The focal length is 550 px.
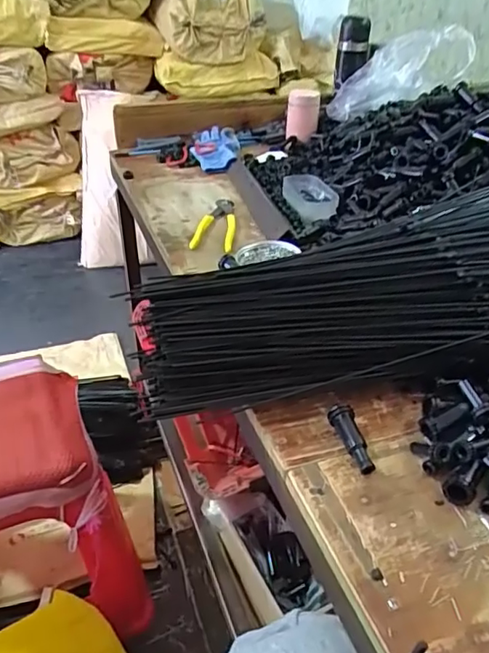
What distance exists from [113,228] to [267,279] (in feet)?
5.35

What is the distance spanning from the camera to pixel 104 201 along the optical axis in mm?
2052

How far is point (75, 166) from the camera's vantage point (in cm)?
213.5

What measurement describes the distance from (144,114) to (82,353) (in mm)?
854

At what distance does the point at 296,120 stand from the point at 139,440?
0.82m

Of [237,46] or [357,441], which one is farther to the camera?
[237,46]

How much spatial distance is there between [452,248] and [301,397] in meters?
0.22

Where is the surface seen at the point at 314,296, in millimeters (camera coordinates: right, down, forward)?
(68, -29, 535)

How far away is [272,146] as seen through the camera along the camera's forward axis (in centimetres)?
115.6

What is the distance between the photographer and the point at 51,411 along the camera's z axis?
87.6cm

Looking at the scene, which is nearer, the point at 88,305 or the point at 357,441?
the point at 357,441

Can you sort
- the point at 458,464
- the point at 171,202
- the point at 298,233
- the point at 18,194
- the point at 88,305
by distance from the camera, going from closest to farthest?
1. the point at 458,464
2. the point at 298,233
3. the point at 171,202
4. the point at 88,305
5. the point at 18,194

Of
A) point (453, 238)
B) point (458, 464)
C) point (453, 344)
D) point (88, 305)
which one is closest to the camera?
point (458, 464)

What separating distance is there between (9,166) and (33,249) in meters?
0.32

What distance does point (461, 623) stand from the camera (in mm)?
363

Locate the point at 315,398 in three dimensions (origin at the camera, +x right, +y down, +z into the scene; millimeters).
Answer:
(70, 71, 537)

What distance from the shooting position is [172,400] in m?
0.50

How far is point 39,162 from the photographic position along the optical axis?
2.10 m

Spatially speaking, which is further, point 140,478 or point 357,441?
point 140,478

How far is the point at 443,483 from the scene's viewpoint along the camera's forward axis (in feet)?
1.48

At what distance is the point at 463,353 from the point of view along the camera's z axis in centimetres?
51.7

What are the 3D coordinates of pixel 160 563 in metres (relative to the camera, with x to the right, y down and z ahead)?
(-0.179, 0.508, 1.157)

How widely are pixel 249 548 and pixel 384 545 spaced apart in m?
0.64
